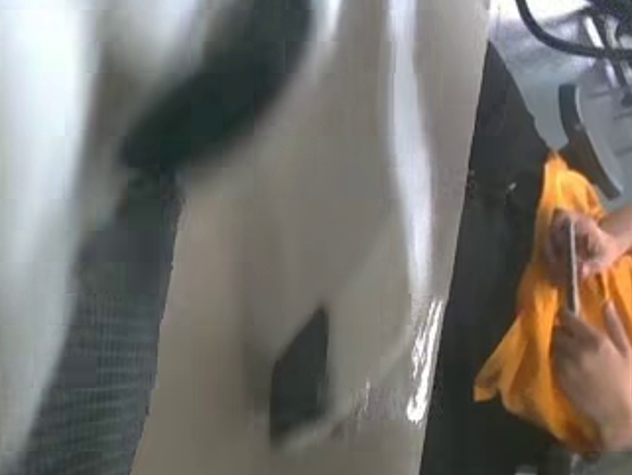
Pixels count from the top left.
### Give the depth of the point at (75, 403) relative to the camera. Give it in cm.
Close to 7.3 cm.

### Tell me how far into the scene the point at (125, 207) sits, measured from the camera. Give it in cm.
That's 8.2 cm.

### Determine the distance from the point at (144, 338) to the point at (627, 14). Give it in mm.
Looks like 257 mm.

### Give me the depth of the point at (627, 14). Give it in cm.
27.9 cm, roughly.

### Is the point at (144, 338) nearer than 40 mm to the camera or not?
Nope

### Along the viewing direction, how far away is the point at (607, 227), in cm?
104.2 cm, roughly.

